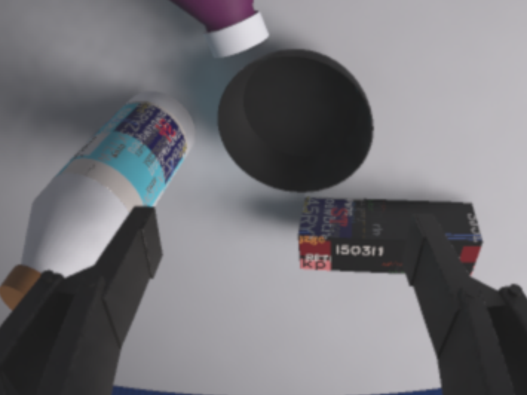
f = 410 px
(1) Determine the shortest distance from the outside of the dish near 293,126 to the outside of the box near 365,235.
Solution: approximately 28 millimetres
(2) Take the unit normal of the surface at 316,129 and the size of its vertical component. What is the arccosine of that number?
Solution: approximately 0°
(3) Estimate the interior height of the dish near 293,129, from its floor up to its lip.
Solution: approximately 28 millimetres
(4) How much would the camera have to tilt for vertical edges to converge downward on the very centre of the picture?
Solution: approximately 41°
